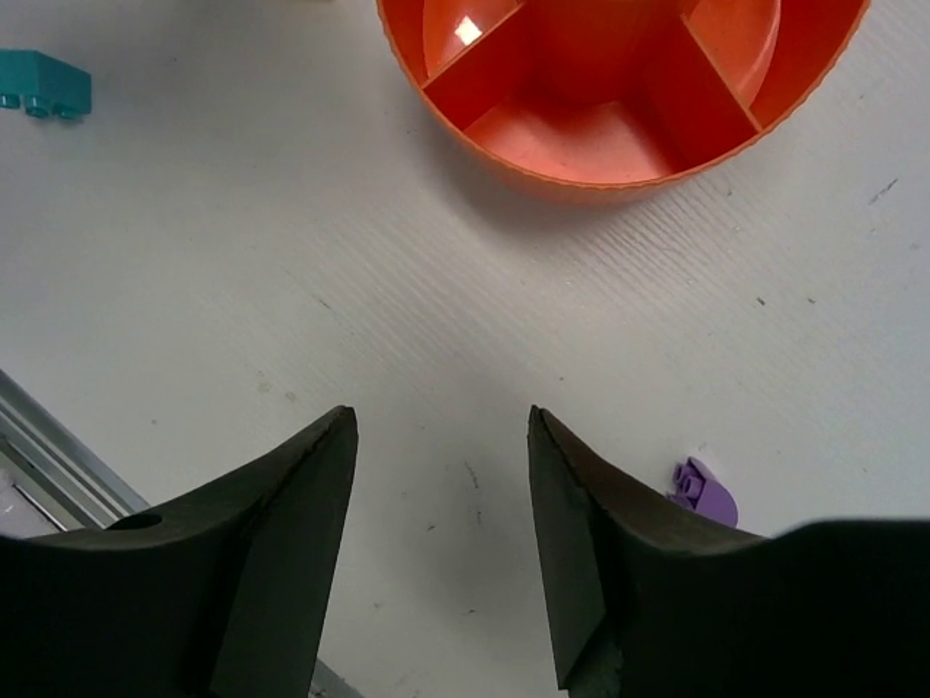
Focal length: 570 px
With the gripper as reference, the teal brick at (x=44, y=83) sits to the left.
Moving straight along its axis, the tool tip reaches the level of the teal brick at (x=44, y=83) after 7 inches.
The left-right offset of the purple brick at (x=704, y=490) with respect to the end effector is 4 inches to the right.
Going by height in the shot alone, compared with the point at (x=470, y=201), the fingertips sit lower.
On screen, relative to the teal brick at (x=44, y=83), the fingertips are lower.
